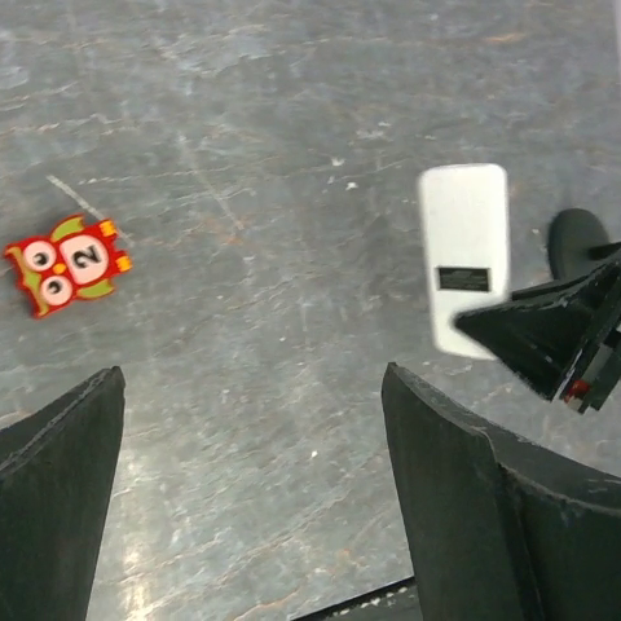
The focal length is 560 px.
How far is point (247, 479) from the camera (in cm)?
42.0
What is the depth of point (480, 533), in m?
0.085
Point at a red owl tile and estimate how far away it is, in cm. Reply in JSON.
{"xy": [69, 264], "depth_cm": 34.8}
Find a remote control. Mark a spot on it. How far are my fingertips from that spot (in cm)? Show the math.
Where the fingertips would meet: pixel (253, 384), depth ≈ 14.9 cm
Remote control: pixel (462, 259), depth ≈ 36.8 cm
Forward = object depth - fingertip depth = 36.8 - 14.9 = 21.9 cm
Right of the fingertips ≈ 13.5 cm
Down from the fingertips ≈ -5.4 cm
Total distance = √(forward² + right² + down²) = √(21.9² + 13.5² + (-5.4)²) = 26.3 cm
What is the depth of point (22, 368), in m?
0.347
